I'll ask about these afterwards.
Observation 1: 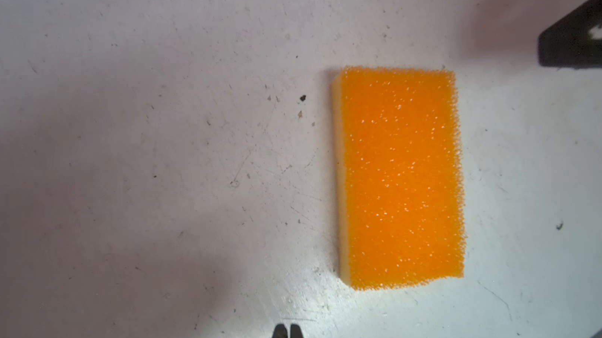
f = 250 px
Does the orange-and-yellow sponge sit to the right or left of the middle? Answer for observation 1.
Right

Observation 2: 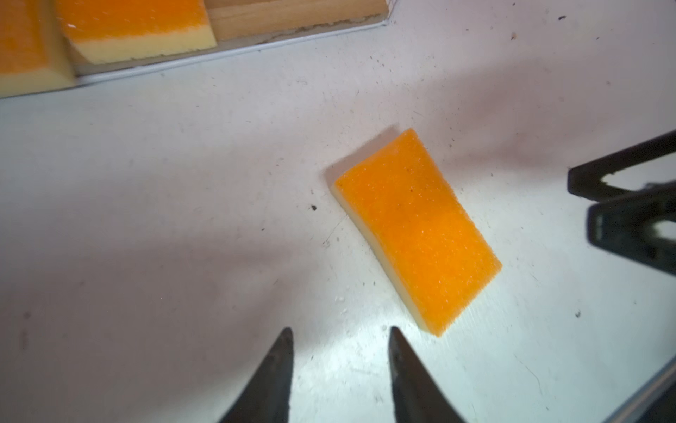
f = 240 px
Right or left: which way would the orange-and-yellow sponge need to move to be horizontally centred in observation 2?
Right

